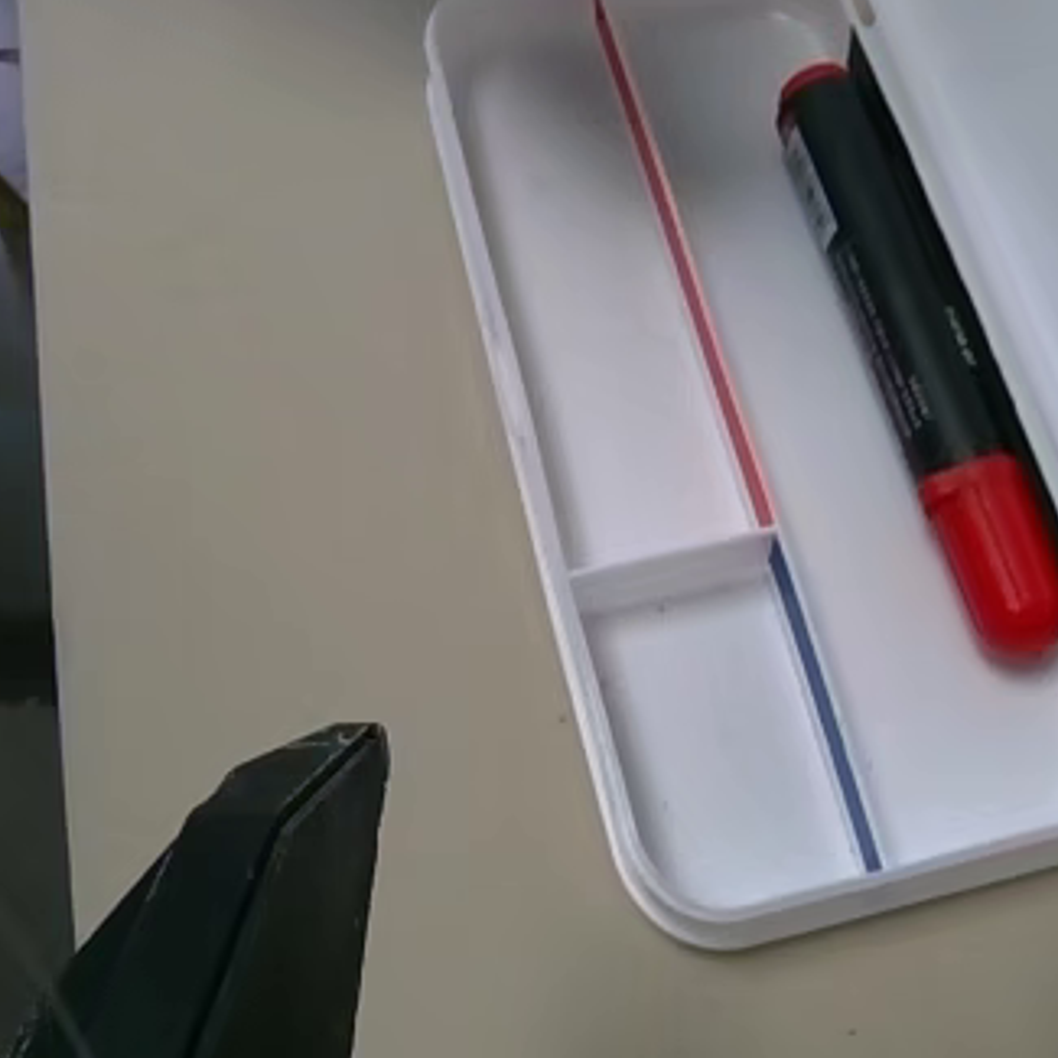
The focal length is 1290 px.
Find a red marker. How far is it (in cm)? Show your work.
Pixel: (984, 515)
Edges: (881, 380), (975, 341)
Apparent size = sqrt((975 - 881)^2 + (380 - 341)^2) = 102 px
True size ≈ 1.8 cm
Depth = focal length * true size / apparent size = 1290 * 1.8 / 102 = 22.8 cm
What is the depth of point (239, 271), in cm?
25.2
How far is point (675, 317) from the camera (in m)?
0.24
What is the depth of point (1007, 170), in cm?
23.6
